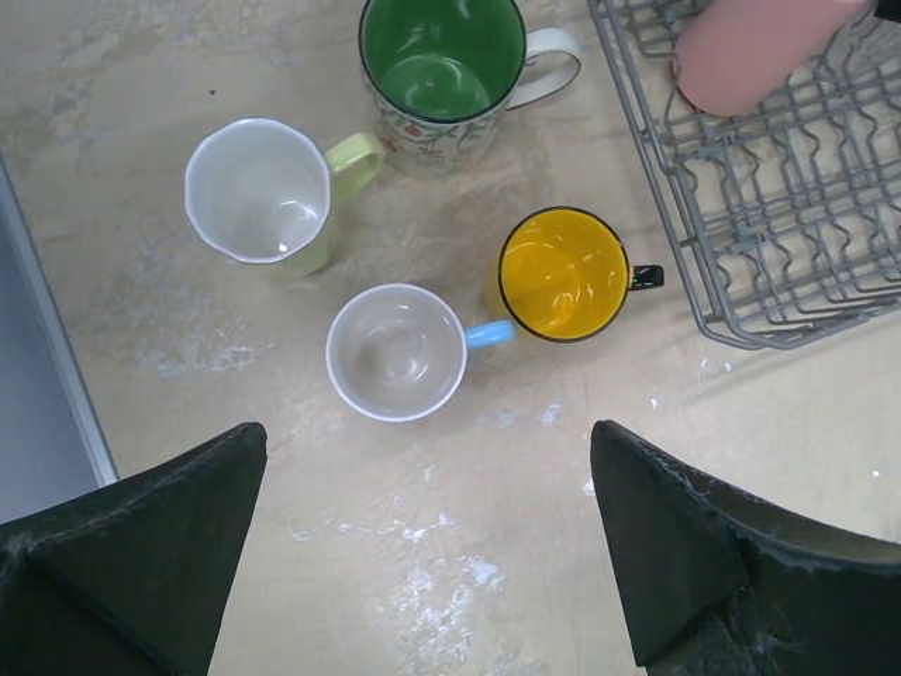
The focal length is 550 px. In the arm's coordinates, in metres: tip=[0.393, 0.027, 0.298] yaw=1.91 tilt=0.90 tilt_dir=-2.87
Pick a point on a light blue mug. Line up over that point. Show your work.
Light blue mug: pixel (399, 345)
Going straight down, the gripper lands at: (413, 402)
Error right in the image ≈ -0.009 m
Error up in the image ≈ 0.039 m
Image right, in the arm's axes = (cos(yaw), sin(yaw)) = (cos(1.91), sin(1.91)) = (-0.333, 0.943)
Image up, in the arm's axes = (-sin(yaw), cos(yaw)) = (-0.943, -0.333)
Move = error right × image right + error up × image up = -0.009 × (-0.333, 0.943) + 0.039 × (-0.943, -0.333) = (-0.034, -0.021) m
Target = tip + move = (0.393, 0.027) + (-0.034, -0.021) = (0.359, 0.006) m
Distance to move = √((-0.034)² + (-0.021)²) = 0.040 m
Lined up before moving (within 0.02 m)? 0.040 ≥ 0.02, so no
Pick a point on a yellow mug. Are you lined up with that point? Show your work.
Yellow mug: pixel (561, 275)
Going straight down, the gripper lands at: (413, 402)
Error right in the image ≈ 0.118 m
Error up in the image ≈ 0.097 m
Image right, in the arm's axes = (cos(yaw), sin(yaw)) = (cos(1.91), sin(1.91)) = (-0.333, 0.943)
Image up, in the arm's axes = (-sin(yaw), cos(yaw)) = (-0.943, -0.333)
Move = error right × image right + error up × image up = 0.118 × (-0.333, 0.943) + 0.097 × (-0.943, -0.333) = (-0.131, 0.079) m
Target = tip + move = (0.393, 0.027) + (-0.131, 0.079) = (0.262, 0.106) m
Distance to move = √((-0.131)² + 0.079²) = 0.153 m
Lined up (within 0.02 m)? 0.153 ≥ 0.02, so no
